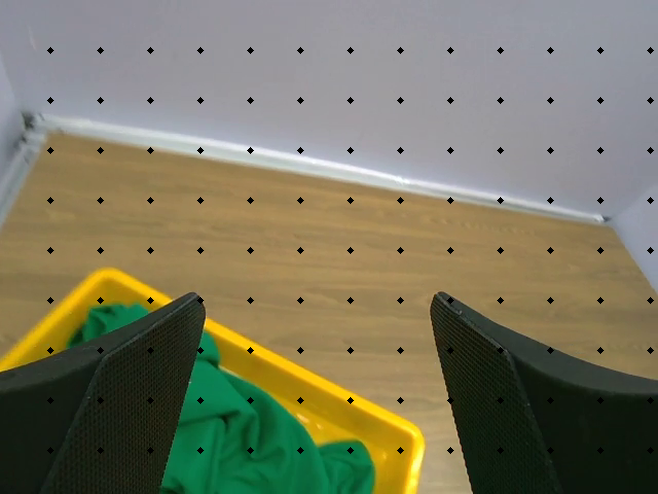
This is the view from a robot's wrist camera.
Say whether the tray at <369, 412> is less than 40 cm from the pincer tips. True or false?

True.

